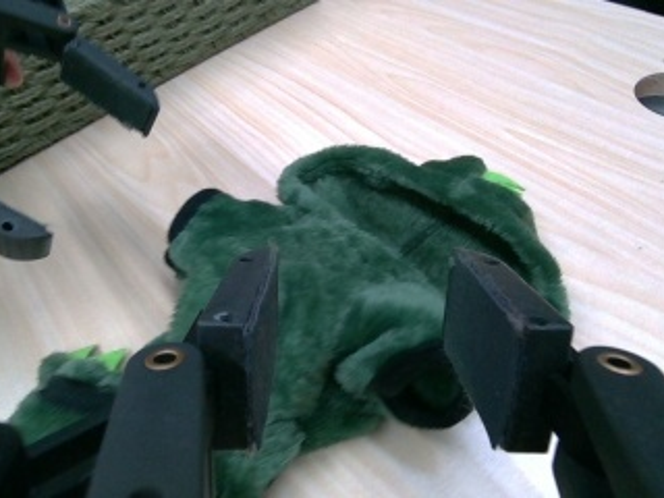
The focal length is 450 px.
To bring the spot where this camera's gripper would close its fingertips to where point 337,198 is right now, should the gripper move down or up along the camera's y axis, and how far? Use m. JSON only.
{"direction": "up", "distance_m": 0.033}

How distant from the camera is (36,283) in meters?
0.253

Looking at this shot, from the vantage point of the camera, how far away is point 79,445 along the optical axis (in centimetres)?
6.1

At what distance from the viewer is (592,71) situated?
315mm

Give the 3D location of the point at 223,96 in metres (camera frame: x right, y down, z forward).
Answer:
(-0.083, -0.116, 0.341)

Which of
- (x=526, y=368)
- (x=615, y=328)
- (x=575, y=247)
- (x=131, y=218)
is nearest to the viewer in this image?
(x=526, y=368)

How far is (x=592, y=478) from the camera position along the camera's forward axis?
6.2 cm

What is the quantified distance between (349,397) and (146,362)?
0.123 m

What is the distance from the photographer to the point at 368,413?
180 mm

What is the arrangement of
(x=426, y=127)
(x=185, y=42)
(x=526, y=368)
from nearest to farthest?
1. (x=526, y=368)
2. (x=426, y=127)
3. (x=185, y=42)

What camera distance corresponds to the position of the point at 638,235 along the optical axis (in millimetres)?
233

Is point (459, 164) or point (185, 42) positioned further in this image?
point (185, 42)

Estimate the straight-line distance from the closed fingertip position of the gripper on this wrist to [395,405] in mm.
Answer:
77

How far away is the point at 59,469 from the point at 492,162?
0.264 metres

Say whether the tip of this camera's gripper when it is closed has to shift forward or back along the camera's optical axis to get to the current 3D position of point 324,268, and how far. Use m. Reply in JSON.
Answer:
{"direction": "forward", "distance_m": 0.065}

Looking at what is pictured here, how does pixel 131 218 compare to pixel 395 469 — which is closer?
pixel 395 469

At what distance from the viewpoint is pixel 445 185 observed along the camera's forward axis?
0.198 metres

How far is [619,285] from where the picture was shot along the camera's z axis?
217 mm

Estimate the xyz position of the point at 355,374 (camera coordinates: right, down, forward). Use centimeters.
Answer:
(0.8, 4.3, 15.5)

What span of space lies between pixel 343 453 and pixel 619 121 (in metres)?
0.258

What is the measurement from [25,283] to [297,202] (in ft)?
0.556

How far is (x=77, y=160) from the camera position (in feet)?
1.033

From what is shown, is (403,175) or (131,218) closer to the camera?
(403,175)

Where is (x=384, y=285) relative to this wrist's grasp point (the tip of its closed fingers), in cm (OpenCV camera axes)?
(1.4, 0.7, 5.5)

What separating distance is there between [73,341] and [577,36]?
39.6cm

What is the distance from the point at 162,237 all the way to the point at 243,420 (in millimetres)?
212

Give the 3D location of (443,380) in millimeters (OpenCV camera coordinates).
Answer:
(40, 47, 162)
